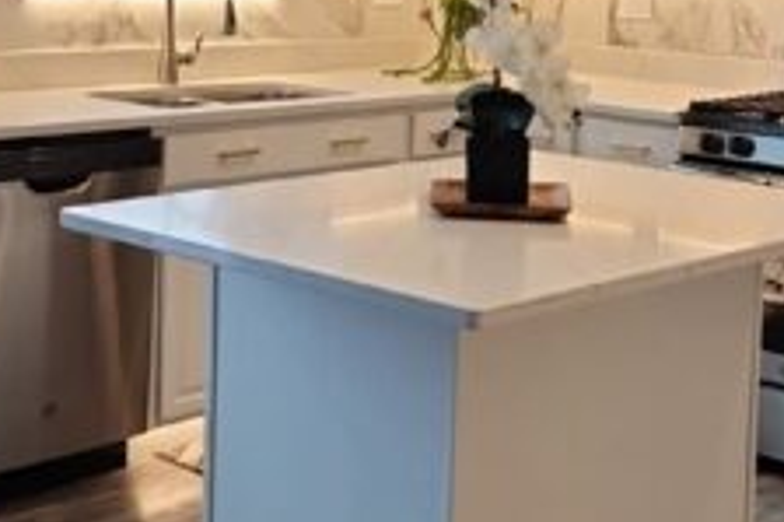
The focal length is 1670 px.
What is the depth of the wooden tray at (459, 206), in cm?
285.2
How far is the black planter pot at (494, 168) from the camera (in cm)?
287.5
